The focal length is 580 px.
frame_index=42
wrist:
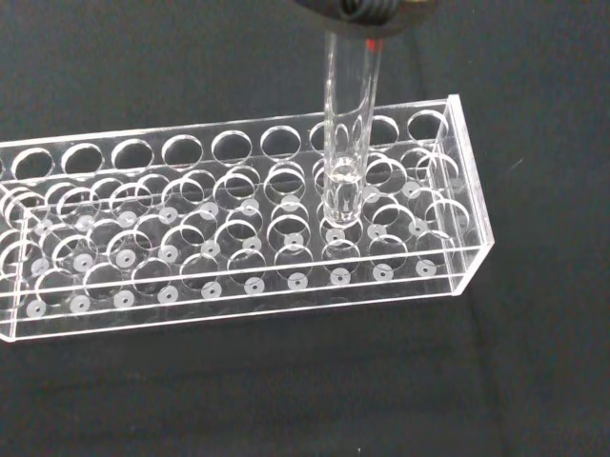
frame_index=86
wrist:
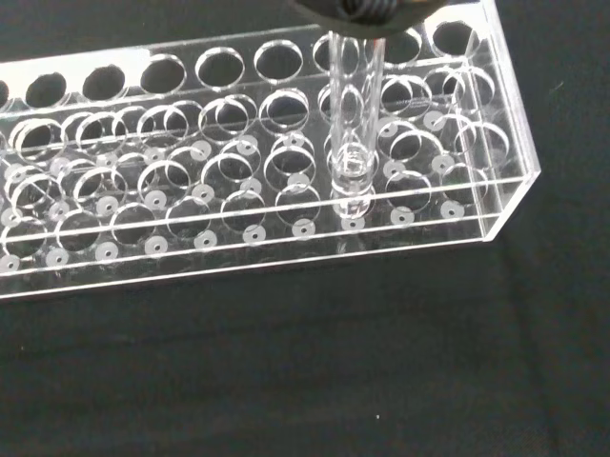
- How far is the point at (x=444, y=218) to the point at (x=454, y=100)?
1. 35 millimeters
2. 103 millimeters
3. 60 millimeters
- 3
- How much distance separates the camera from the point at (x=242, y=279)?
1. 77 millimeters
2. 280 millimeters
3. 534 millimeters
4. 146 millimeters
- 2
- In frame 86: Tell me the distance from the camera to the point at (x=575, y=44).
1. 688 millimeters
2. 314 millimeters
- 2
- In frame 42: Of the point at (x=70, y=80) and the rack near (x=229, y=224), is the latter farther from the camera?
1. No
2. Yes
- 1
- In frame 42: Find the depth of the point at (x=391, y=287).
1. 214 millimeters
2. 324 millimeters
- 2
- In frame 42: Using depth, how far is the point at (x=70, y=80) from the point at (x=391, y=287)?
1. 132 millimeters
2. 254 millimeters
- 2
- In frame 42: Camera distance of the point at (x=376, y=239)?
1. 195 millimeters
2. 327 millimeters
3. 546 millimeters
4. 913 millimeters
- 2
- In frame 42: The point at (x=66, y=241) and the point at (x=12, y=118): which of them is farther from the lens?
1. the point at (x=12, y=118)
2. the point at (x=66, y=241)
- 1
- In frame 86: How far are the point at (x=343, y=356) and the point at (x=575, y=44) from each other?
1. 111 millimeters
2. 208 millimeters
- 2
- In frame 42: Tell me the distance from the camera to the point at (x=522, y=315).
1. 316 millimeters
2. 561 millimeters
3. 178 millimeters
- 1
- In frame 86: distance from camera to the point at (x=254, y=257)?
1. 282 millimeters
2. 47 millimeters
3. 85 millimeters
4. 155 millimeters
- 1
